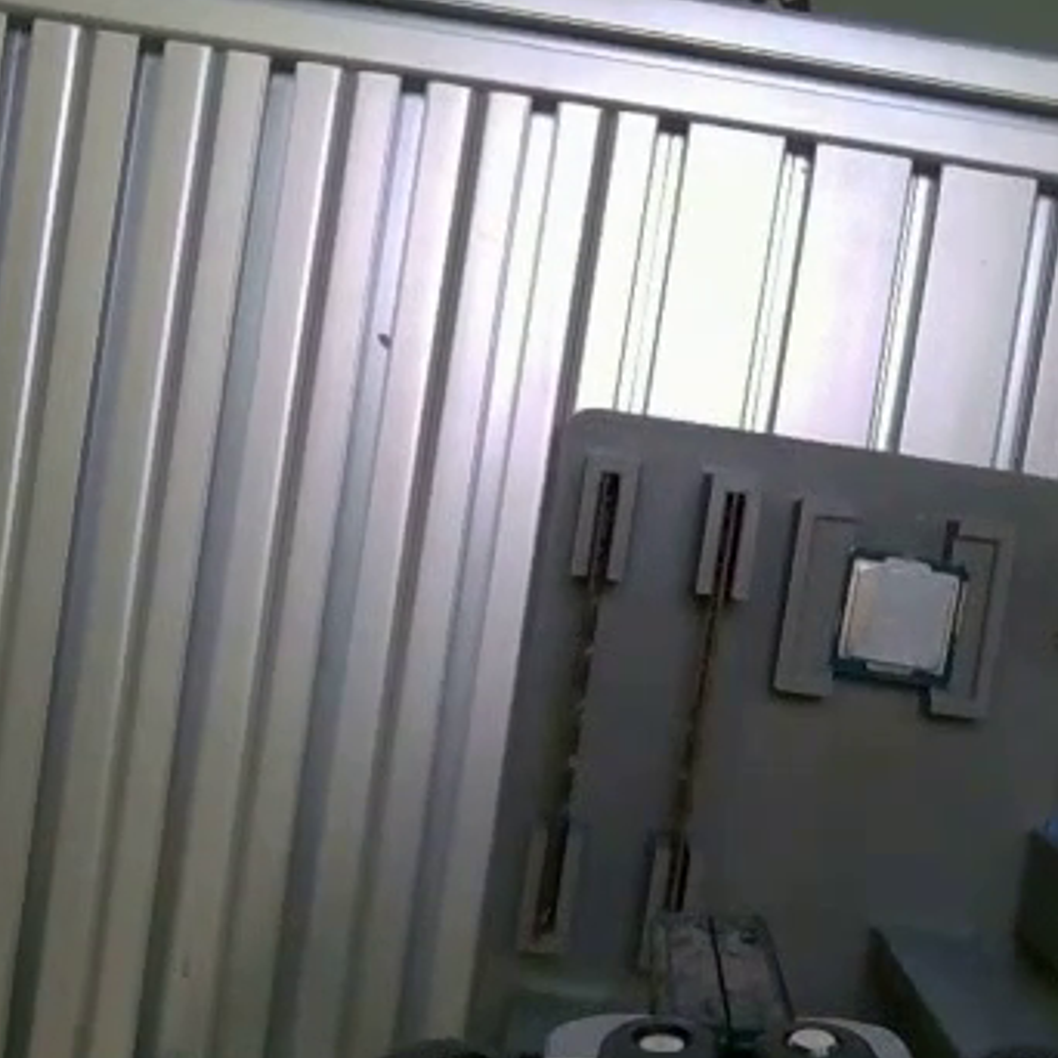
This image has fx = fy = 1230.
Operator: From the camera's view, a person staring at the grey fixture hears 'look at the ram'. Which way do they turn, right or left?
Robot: left
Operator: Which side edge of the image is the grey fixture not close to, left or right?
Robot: left
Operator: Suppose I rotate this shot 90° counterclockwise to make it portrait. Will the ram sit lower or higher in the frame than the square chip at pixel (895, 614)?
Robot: lower
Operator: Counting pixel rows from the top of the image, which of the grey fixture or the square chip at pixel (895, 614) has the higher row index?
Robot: the grey fixture
